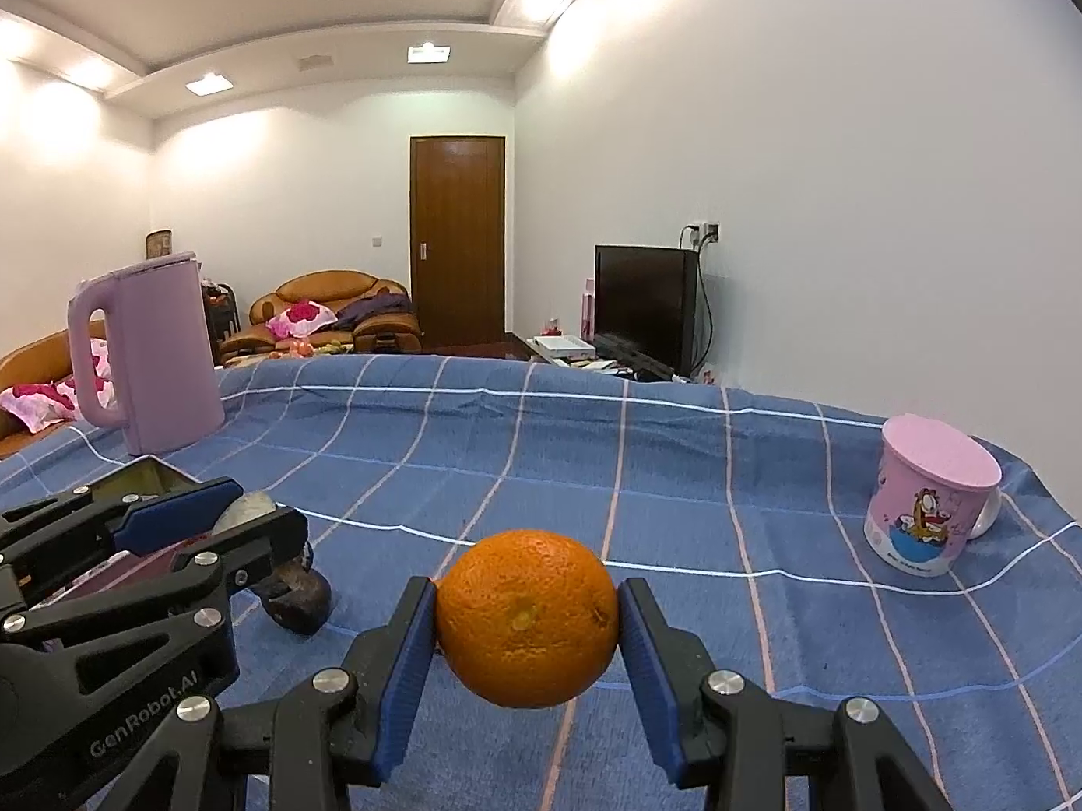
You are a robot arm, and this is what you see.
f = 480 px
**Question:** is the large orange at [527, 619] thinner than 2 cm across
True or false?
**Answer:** False.

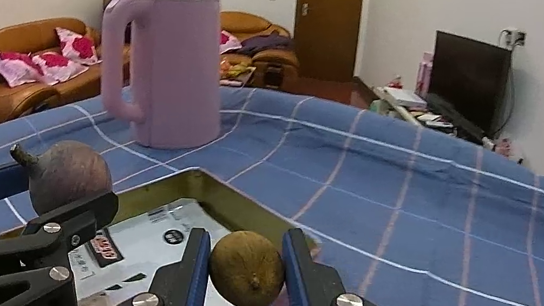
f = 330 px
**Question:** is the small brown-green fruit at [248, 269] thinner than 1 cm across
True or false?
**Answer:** False.

